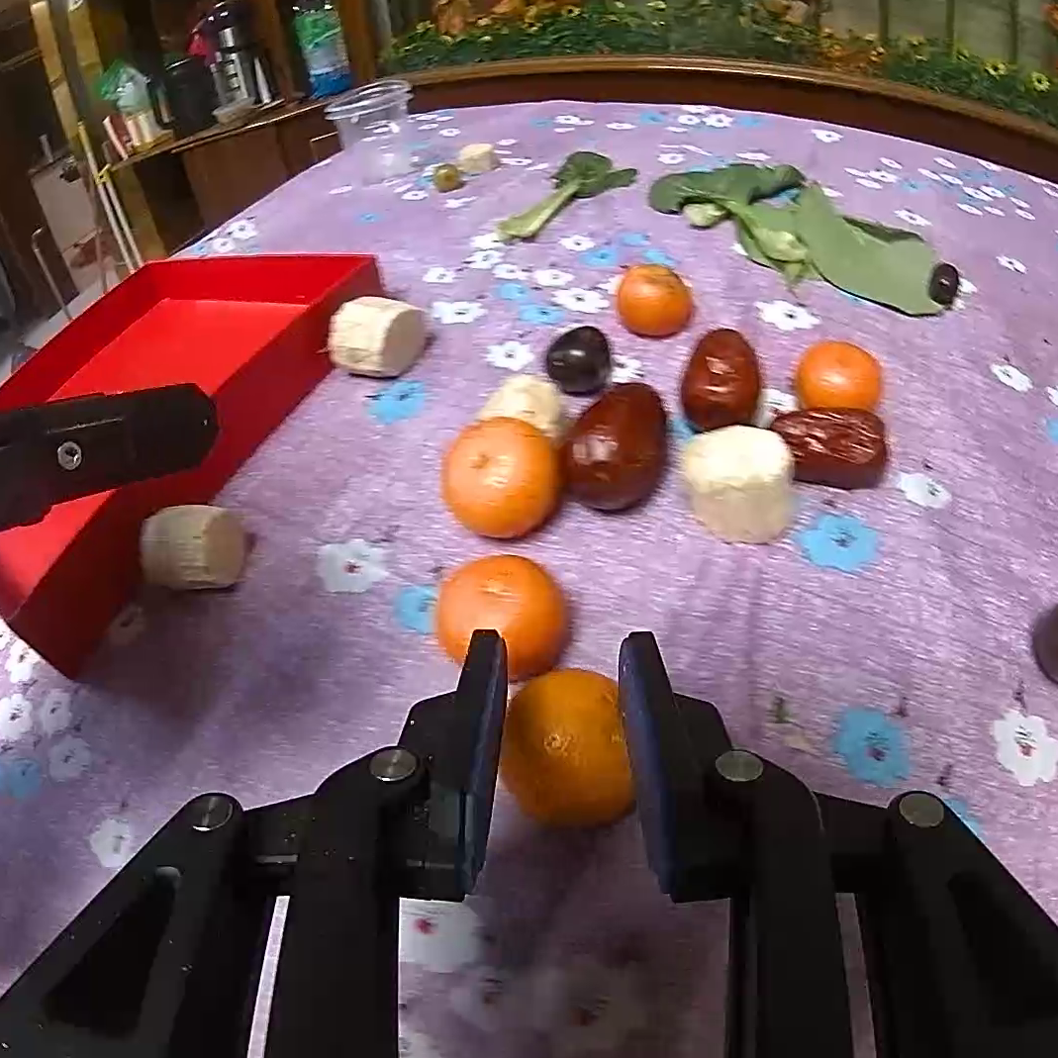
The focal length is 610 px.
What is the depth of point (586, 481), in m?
0.180
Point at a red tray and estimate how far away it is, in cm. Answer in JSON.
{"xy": [238, 328], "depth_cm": 31.1}
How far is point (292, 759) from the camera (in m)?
0.142
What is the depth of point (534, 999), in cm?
9.8
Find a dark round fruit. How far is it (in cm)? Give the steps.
Position in the image: (578, 359)
Opposite edges: (578, 327), (578, 394)
Size in pixels = 394 - 327 = 67 px
True size ≈ 2.6 cm
Depth = focal length · true size / size in pixels = 610 · 2.6 / 67 = 23.7 cm
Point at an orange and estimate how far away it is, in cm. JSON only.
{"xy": [562, 757], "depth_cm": 11.6}
